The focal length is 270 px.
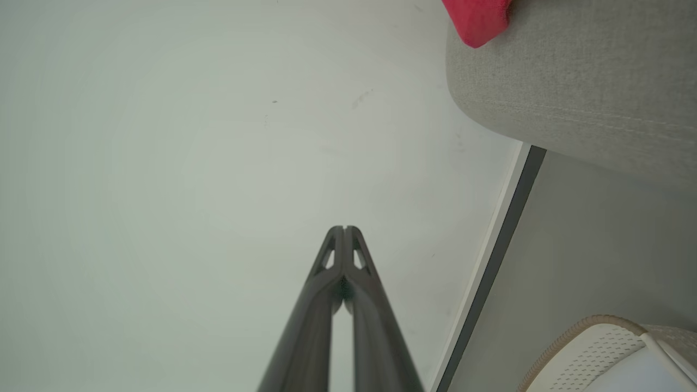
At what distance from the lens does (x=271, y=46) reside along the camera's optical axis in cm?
46.8

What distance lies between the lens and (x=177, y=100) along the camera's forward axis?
495mm

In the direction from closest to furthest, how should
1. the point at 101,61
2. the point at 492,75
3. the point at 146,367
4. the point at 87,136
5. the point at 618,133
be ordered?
the point at 618,133 → the point at 492,75 → the point at 101,61 → the point at 87,136 → the point at 146,367

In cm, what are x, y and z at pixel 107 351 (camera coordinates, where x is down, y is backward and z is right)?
(39.7, -75.5, -70.9)

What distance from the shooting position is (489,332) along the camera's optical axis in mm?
735

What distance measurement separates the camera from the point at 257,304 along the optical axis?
0.71 meters

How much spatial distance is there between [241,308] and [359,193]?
45.1 centimetres

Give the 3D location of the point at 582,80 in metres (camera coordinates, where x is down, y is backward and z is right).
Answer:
(-0.090, -0.165, 0.156)

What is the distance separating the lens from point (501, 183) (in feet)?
1.98

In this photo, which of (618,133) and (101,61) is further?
(101,61)

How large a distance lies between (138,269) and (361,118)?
647mm

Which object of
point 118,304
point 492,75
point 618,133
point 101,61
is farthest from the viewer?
point 118,304

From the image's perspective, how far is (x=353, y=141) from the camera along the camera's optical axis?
546mm

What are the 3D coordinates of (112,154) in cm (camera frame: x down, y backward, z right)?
(-13.0, -52.8, -47.6)

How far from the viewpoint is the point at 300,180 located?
574 mm

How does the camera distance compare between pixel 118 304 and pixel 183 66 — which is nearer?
pixel 183 66

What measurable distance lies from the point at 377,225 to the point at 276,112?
12.78 inches

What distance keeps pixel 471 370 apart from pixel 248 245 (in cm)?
76.3

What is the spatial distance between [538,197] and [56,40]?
1016 mm

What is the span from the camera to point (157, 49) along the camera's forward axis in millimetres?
458

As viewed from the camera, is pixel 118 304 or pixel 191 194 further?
pixel 118 304

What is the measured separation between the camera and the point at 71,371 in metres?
0.78

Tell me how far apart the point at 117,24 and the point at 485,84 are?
602 mm
